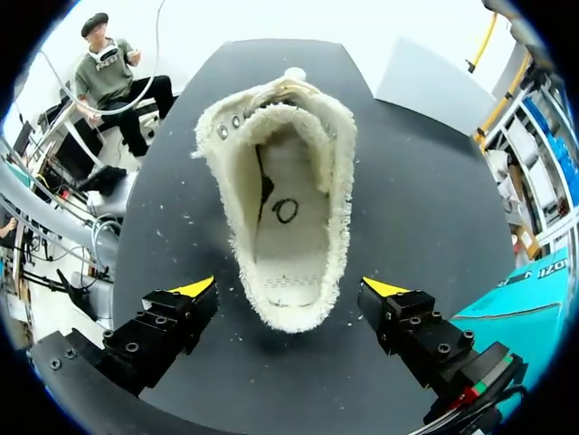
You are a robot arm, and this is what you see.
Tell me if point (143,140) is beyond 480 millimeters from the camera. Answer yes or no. Yes
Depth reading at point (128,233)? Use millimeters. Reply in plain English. The distance from the camera to point (128,233) comes out to 163 millimeters.
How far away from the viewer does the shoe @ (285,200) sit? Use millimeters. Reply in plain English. The camera sees the shoe @ (285,200) at a depth of 172 millimeters.
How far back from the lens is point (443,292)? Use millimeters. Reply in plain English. From the viewpoint of this photo, point (443,292) is 152 millimeters away.
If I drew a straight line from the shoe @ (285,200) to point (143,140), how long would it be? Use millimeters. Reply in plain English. The actual distance between the shoe @ (285,200) and point (143,140) is close to 1409 millimeters.
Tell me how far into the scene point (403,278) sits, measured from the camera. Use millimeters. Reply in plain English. The camera sees point (403,278) at a depth of 160 millimeters.
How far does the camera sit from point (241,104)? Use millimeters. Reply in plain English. From the look of it, point (241,104) is 121 millimeters from the camera.
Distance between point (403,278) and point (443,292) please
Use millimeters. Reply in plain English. Straight-line distance, point (403,278) to point (443,292): 68 millimeters.
